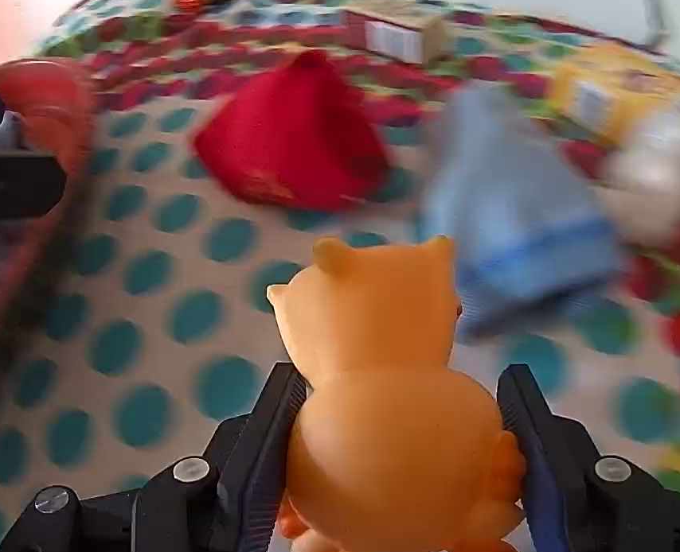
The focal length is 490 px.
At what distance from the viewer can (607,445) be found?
132mm

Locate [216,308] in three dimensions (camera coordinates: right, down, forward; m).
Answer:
(-0.047, 0.012, 0.183)

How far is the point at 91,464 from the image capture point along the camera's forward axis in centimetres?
14.8

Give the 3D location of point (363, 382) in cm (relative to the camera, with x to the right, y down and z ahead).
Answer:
(0.4, 2.0, 9.2)

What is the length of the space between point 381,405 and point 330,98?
0.12 meters

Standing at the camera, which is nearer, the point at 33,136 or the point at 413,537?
the point at 413,537

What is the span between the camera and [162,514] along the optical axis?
6.8 centimetres

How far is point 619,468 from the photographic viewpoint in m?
0.07

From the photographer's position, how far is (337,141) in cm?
16.5

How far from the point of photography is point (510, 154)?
15.4cm

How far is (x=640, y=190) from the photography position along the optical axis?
0.503ft

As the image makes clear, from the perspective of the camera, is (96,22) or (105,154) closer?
(105,154)

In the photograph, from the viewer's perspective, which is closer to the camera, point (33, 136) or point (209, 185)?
point (209, 185)

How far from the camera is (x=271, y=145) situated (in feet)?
0.59

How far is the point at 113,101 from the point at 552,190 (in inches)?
10.94

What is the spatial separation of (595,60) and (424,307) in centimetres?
19.6

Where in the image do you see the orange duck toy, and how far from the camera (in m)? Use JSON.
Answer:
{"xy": [396, 428], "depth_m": 0.083}

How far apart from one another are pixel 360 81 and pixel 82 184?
0.548ft
